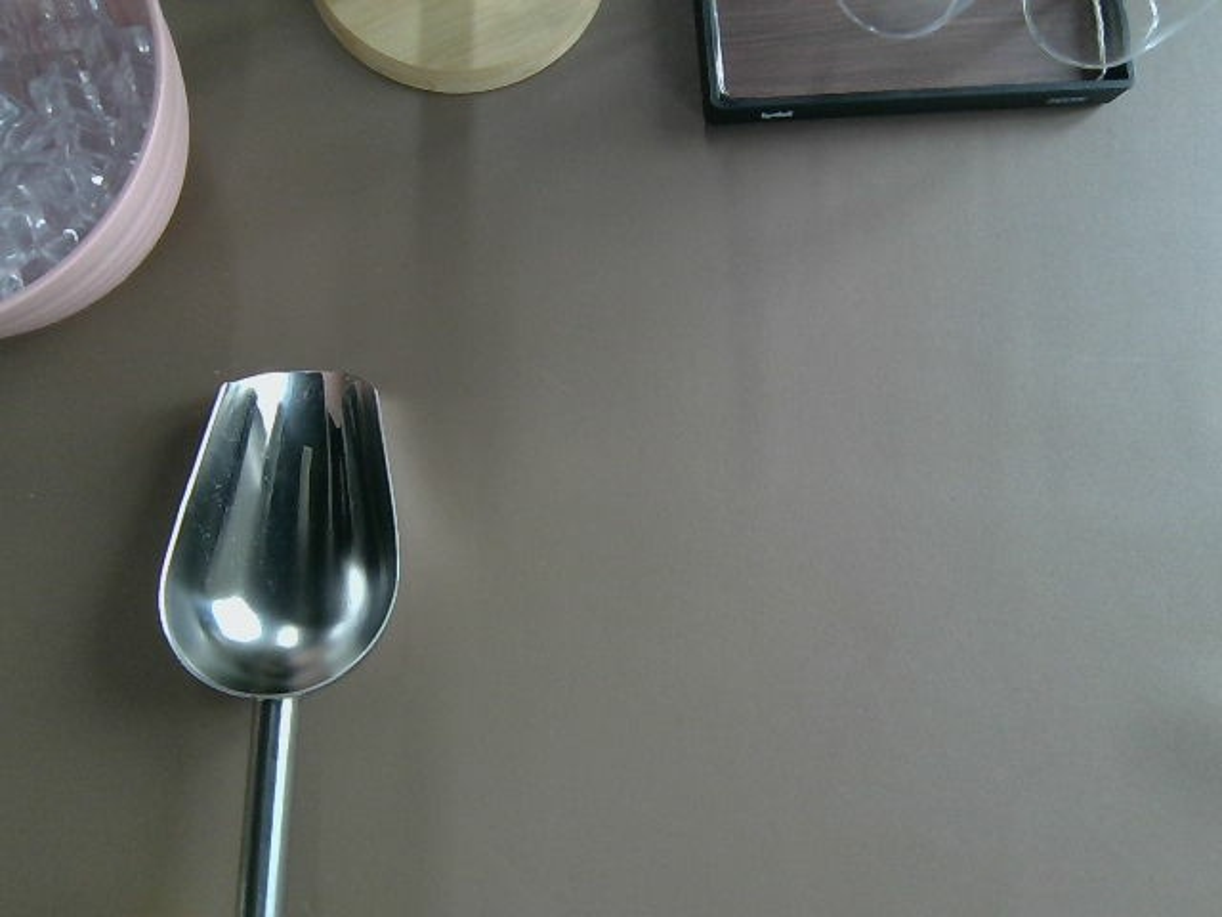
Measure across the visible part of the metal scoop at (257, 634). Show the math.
Physical size ≈ 8.3 cm
Endpoints: (161, 606), (355, 663)
Size in the image = √((355 − 161)² + (663 − 606)²) = 202 px
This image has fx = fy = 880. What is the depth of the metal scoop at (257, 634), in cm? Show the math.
Distance from the camera = focal length × physical size ÷ size in the image = 880 × 8.3 ÷ 202 = 36.2 cm
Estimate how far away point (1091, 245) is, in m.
0.44
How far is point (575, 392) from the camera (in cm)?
42.3
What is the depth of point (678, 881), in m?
0.40
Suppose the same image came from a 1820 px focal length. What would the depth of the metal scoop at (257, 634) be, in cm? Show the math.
Distance from the camera = focal length × physical size ÷ size in the image = 1820 × 8.3 ÷ 202 = 74.8 cm
